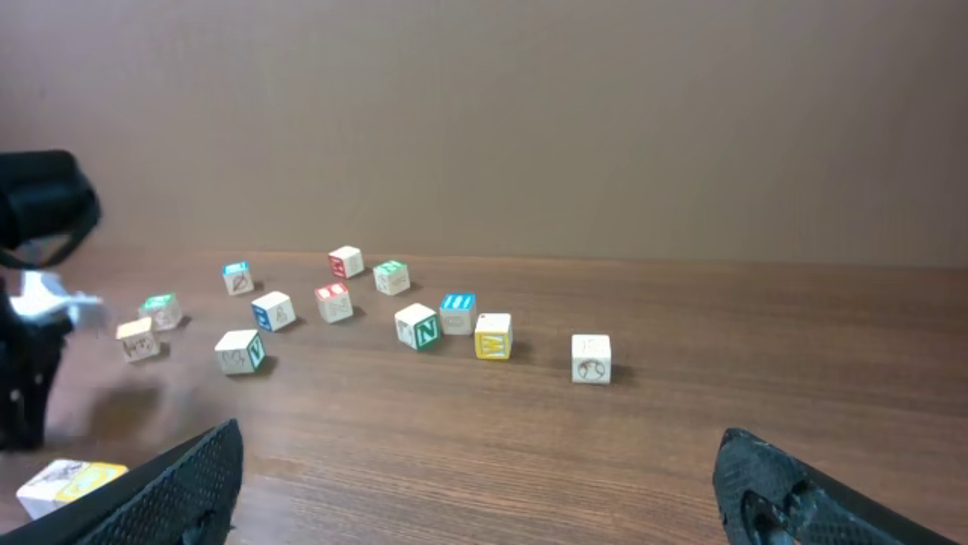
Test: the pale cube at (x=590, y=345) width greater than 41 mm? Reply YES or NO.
NO
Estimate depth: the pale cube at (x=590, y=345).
The camera is 15.7 in from the pale cube at (x=590, y=345).
